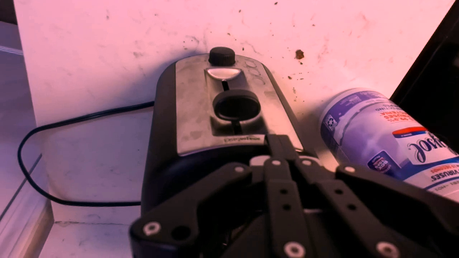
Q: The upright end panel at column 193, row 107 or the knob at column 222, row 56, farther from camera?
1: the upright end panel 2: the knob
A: 2
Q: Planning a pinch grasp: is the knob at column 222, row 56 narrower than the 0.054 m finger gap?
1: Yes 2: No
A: 1
